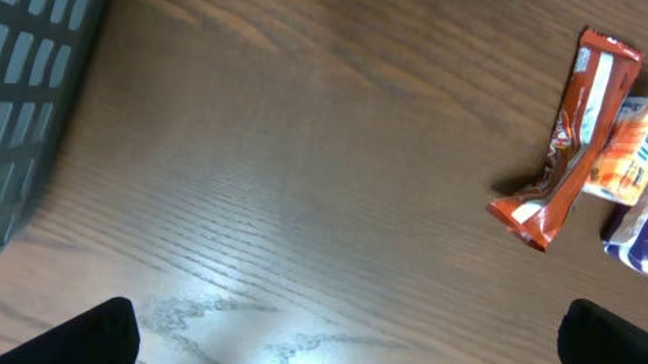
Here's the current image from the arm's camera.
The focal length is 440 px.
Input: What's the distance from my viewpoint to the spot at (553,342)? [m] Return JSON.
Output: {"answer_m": 0.358}
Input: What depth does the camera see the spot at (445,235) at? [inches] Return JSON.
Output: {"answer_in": 13.6}
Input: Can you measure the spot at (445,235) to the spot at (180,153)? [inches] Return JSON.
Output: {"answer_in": 8.3}
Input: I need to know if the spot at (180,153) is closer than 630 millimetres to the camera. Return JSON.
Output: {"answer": true}
